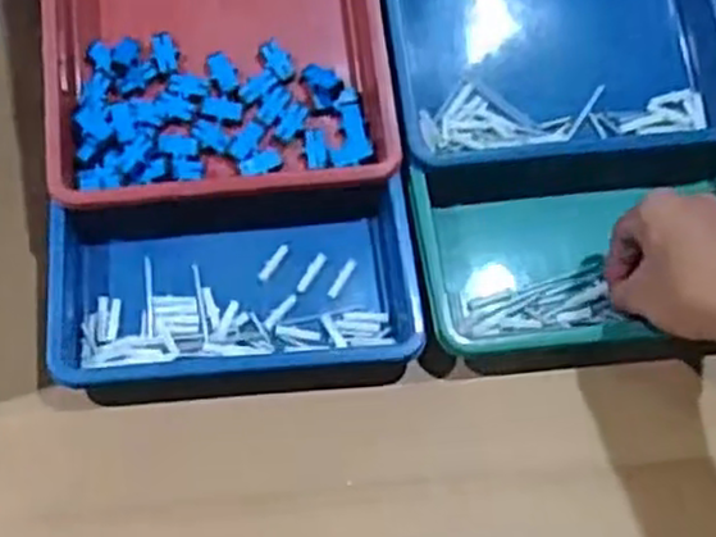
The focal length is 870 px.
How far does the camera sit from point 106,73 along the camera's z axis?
1.953ft

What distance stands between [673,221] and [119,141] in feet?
1.151

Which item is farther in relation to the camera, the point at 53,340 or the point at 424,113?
the point at 424,113

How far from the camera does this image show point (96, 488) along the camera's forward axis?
0.525 metres

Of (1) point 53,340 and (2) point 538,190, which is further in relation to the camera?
(2) point 538,190

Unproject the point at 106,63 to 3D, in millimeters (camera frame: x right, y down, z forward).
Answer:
(-177, -145, 594)

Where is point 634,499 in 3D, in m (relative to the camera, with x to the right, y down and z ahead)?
(0.162, 0.135, 0.553)

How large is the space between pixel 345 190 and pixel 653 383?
0.231m

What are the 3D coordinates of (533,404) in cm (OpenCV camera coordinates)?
(10.8, 8.4, 57.3)

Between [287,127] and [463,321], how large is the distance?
178 millimetres

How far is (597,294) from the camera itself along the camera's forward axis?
0.607 metres

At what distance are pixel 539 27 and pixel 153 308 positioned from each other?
347 mm

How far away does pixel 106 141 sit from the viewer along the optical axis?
0.579 meters

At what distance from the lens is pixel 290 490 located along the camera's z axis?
538 millimetres

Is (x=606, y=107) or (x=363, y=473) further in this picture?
(x=606, y=107)

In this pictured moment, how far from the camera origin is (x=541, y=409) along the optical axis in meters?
0.572

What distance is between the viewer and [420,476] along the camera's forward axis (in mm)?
552

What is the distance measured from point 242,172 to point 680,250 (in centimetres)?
28.0

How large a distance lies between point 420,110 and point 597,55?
137 millimetres

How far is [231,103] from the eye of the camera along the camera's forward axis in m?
0.606

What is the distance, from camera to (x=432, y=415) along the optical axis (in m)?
0.565
